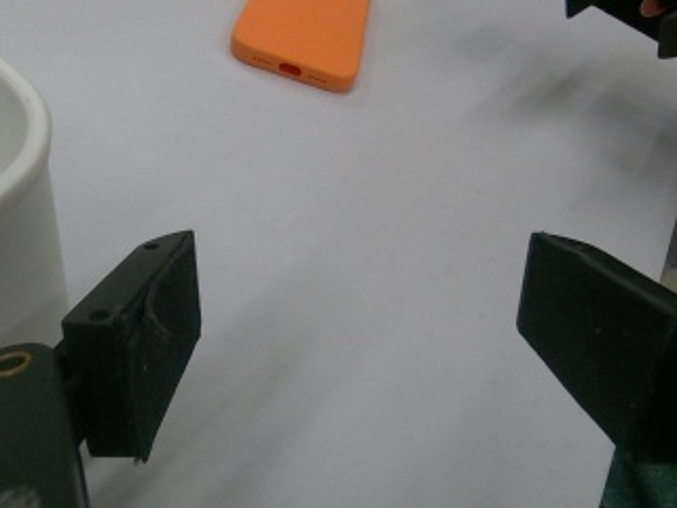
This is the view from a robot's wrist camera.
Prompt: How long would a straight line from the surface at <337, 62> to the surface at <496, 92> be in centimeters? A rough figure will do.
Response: ~13 centimetres

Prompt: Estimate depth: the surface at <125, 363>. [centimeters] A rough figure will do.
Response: Maybe 7 centimetres.

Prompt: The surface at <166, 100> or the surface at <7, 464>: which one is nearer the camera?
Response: The surface at <7, 464>.

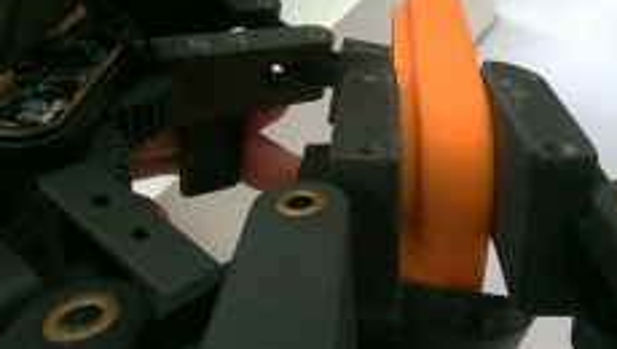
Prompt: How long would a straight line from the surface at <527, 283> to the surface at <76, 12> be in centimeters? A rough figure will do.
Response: ~11 centimetres

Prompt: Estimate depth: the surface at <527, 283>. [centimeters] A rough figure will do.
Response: Maybe 8 centimetres.

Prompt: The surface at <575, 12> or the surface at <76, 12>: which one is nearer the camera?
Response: The surface at <76, 12>.

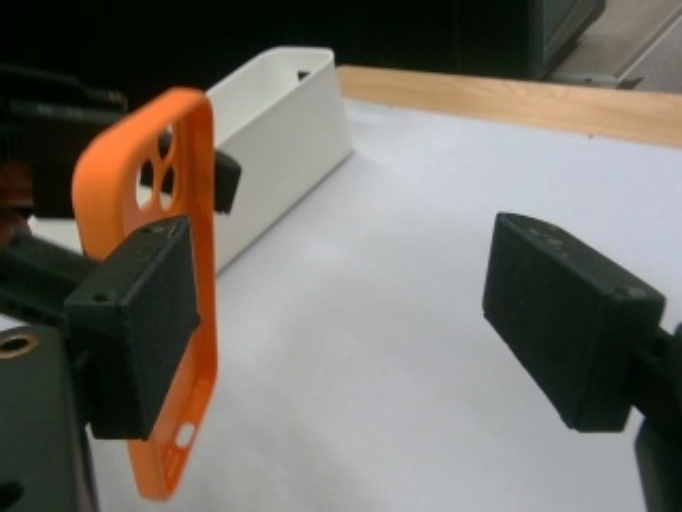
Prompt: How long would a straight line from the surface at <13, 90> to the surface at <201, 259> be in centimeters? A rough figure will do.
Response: ~9 centimetres

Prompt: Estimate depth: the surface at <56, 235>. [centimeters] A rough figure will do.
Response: Maybe 35 centimetres.

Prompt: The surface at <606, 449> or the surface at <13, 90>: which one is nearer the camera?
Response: The surface at <13, 90>.

